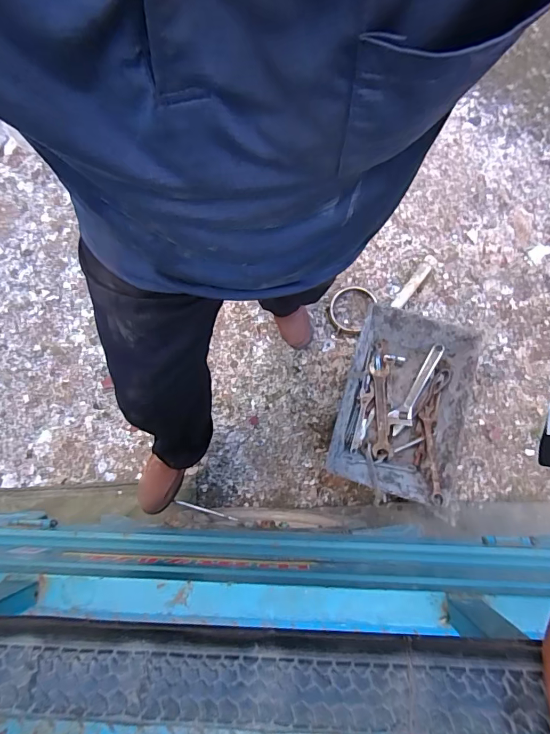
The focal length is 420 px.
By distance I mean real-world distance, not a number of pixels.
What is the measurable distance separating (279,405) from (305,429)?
0.10 meters

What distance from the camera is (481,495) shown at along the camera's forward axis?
1100 mm

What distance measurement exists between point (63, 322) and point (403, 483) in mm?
1079

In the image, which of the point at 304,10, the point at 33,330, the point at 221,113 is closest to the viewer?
the point at 304,10

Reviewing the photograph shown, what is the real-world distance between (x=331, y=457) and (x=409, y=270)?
630 mm

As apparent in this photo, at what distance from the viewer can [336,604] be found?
1.171 ft

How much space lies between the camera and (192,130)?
0.20 meters

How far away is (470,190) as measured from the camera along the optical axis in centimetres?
134.8

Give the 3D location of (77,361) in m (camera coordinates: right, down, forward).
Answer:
(-0.596, -0.017, 1.256)

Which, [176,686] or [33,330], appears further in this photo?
[33,330]

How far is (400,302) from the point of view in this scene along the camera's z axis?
4.061ft

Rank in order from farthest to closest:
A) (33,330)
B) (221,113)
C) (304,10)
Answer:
(33,330), (221,113), (304,10)

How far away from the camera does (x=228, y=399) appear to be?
3.940 feet

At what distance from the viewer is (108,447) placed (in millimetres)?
1159

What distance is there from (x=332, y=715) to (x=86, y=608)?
241 millimetres

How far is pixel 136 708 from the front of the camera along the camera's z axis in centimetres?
22.7

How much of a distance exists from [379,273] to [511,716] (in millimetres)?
1187

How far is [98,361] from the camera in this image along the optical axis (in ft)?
4.18

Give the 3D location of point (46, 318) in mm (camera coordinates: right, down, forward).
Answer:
(-697, -147, 1269)

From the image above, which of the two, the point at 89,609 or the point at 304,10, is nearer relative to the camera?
the point at 304,10

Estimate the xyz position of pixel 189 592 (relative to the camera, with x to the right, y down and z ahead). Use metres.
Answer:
(-0.074, 0.196, 0.362)

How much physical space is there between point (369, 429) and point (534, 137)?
3.695 ft

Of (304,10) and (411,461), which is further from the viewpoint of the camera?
(411,461)
